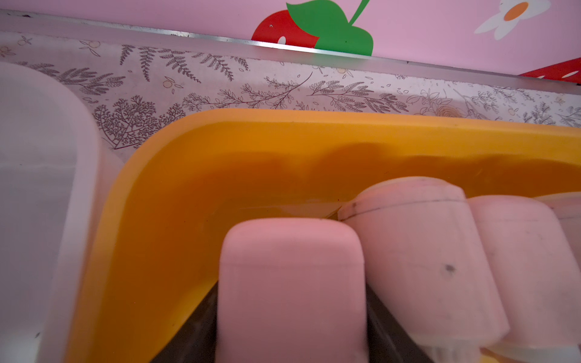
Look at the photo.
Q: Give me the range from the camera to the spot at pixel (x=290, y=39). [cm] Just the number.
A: 23.7
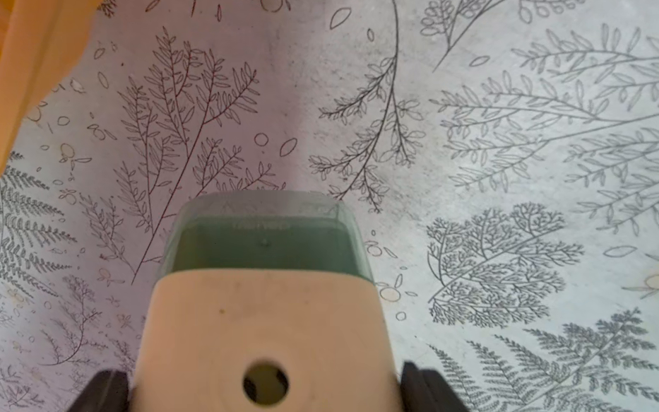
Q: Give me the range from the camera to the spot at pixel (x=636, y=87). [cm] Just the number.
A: 14.8
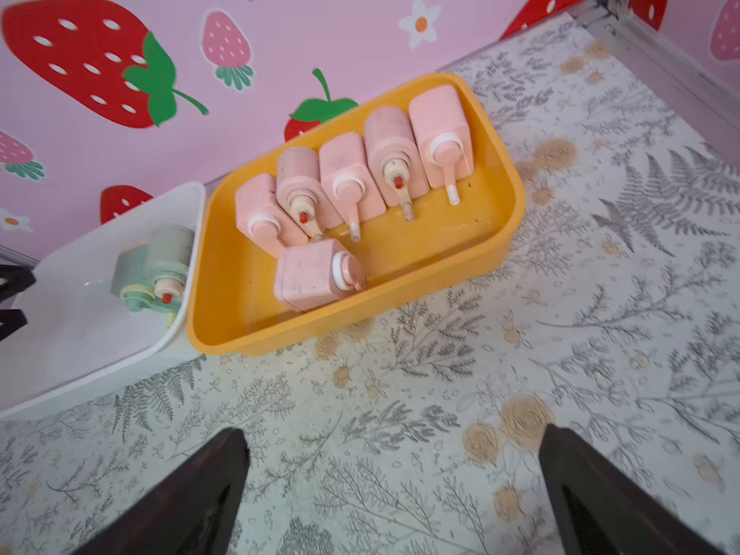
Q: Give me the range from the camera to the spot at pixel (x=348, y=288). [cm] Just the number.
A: 29.2
